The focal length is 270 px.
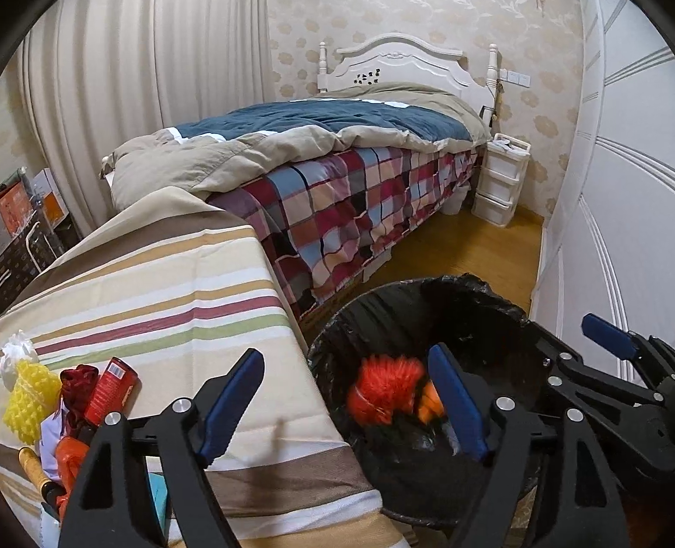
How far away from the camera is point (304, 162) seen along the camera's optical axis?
508 millimetres

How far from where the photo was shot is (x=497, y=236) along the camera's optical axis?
1424mm

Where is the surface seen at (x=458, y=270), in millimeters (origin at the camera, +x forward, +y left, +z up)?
(1191, -578, 20)

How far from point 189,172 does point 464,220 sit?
1588 mm

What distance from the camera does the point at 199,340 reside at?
164 mm

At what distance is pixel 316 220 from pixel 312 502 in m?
0.52

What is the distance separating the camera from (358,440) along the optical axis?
0.714ft

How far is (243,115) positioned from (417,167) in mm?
955

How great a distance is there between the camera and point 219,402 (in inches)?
2.99

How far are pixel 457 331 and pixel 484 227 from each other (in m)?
1.45

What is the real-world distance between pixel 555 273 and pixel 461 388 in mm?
1023

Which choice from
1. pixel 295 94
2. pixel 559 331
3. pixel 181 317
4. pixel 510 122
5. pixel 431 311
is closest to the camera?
pixel 181 317

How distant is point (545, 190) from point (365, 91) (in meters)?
1.49

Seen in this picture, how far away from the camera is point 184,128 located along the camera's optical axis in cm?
84.5

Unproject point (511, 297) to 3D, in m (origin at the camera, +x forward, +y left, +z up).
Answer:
(1.039, -0.797, -0.104)

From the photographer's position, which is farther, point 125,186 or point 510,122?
point 510,122

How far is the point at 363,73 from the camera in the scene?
1776mm

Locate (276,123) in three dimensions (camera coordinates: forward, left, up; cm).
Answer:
(51.1, 13.4, 33.0)

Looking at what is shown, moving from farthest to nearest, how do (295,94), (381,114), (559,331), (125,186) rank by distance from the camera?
(295,94) > (381,114) > (559,331) > (125,186)

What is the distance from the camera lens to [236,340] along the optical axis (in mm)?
166

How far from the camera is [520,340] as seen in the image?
25.5 cm

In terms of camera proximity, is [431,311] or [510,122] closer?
[431,311]

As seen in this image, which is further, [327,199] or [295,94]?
[295,94]
